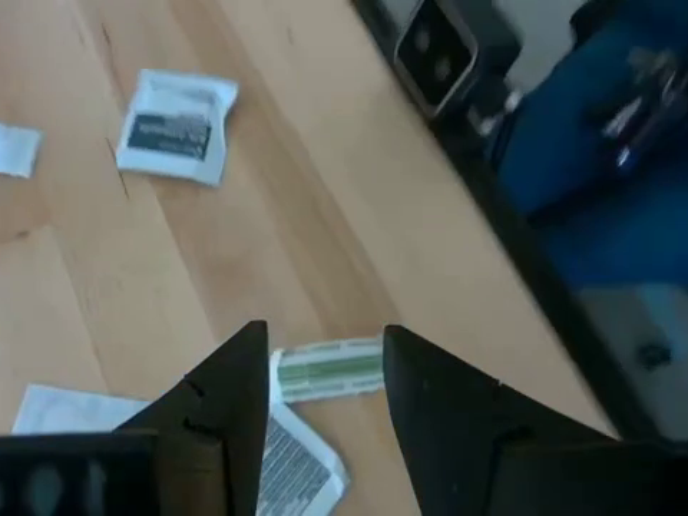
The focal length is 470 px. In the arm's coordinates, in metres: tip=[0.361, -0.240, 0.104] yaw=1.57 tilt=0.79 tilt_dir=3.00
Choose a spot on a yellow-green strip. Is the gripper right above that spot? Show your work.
Yellow-green strip: at (327, 369)
Where the gripper would land: (286, 397)
Offset right in the picture ≈ 0.016 m
Offset up in the picture ≈ 0.012 m
Picture right, in the arm's axes = (cos(yaw), sin(yaw)) = (cos(1.57), sin(1.57)) = (0.001, 1.000)
Picture up, in the arm's axes = (-sin(yaw), cos(yaw)) = (-1.000, 0.001)
Move = offset right × picture right + offset up × picture up = 0.016 × (0.001, 1.000) + 0.012 × (-1.000, 0.001) = (-0.012, 0.016) m
Target = tip + move = (0.361, -0.240) + (-0.012, 0.016) = (0.349, -0.224) m
Length of the move = √((-0.012)² + 0.016²) = 0.02000 m
Lined up (within 0.02 m)? 0.02000 ≥ 0.02, so no
